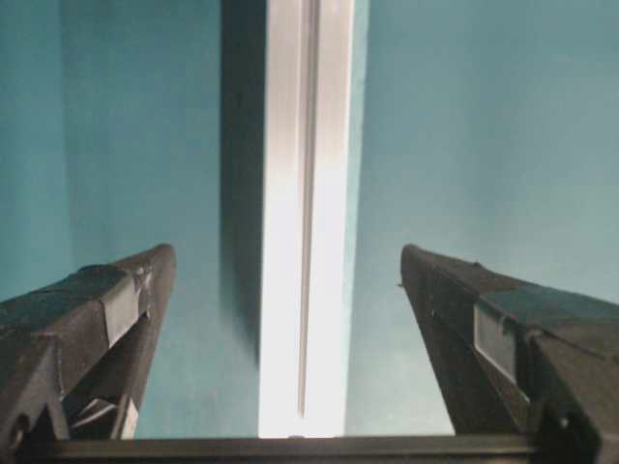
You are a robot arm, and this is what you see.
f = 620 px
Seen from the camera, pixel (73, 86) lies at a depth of 0.261 metres.
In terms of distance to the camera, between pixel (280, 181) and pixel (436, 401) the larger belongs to pixel (436, 401).
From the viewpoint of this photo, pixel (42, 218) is 0.271 metres away.
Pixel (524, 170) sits 0.268 metres from the camera.
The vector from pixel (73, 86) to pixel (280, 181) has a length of 0.099 metres.
